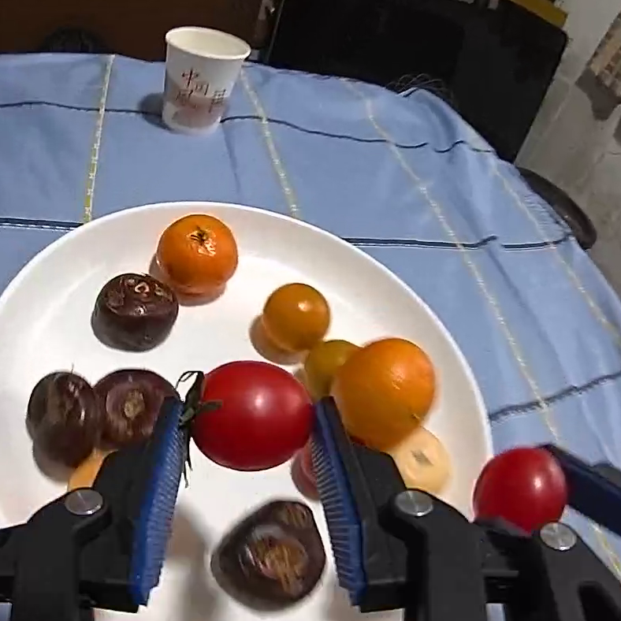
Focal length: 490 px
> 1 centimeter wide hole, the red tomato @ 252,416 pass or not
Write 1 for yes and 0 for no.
0
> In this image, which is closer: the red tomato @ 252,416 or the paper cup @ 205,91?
The red tomato
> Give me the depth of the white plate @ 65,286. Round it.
24 centimeters
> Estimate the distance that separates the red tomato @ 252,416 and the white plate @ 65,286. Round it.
16 centimeters
